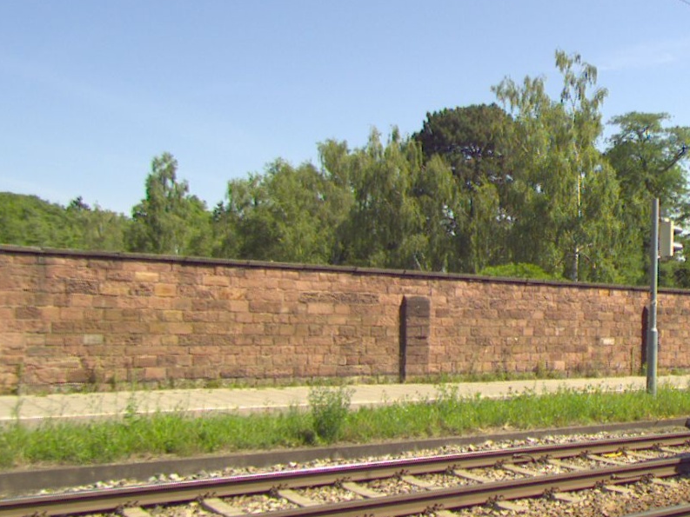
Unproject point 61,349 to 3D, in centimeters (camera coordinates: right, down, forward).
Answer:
(-406, 133, 1364)

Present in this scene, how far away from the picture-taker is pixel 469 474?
839 centimetres

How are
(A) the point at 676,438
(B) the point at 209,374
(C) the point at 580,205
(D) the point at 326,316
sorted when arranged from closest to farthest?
(A) the point at 676,438, (B) the point at 209,374, (D) the point at 326,316, (C) the point at 580,205

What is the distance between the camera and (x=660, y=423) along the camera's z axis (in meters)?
11.5

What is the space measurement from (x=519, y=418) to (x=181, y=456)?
14.2ft

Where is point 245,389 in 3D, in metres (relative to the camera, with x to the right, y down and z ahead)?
(-1.55, 2.04, 14.29)

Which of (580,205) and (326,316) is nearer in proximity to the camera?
(326,316)

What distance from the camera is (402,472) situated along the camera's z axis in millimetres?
8386

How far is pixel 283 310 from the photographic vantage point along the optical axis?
1536 centimetres

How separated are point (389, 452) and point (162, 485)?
2.77m

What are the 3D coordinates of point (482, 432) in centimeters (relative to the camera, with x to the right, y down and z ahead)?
(160, 197, 997)

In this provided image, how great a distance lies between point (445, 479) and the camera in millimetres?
8274

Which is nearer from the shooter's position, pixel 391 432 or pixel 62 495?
pixel 62 495

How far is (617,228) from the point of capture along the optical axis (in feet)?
127

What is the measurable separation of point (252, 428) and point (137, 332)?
17.6ft

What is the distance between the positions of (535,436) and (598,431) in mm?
1078

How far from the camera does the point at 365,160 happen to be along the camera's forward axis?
50784 millimetres

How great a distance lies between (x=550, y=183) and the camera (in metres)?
38.2

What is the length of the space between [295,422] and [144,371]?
5183mm

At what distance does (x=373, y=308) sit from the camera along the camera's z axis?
16.3m

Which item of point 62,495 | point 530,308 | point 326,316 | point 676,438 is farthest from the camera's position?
point 530,308

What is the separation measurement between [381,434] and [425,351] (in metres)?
7.04

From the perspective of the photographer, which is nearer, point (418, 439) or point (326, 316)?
point (418, 439)
